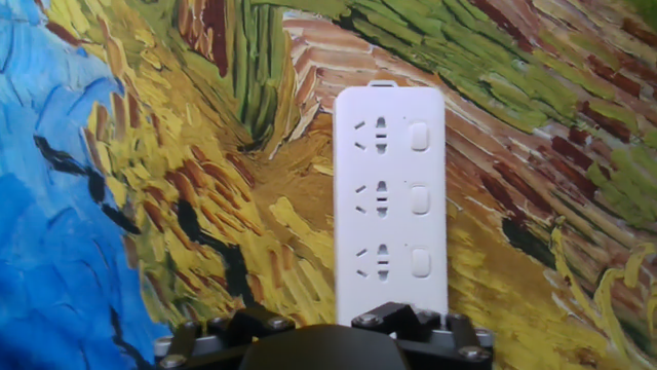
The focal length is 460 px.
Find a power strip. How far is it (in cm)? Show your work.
Pixel: (388, 118)
Edges: (334, 203), (445, 201)
Size in the image = √((445 − 334)² + (203 − 201)²) = 111 px
Physical size ≈ 7.3 cm
Depth = focal length × physical size / size in the image = 460 × 7.3 / 111 = 30.3 cm
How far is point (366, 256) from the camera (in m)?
0.302
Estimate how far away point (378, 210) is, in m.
0.305
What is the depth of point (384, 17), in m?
0.329
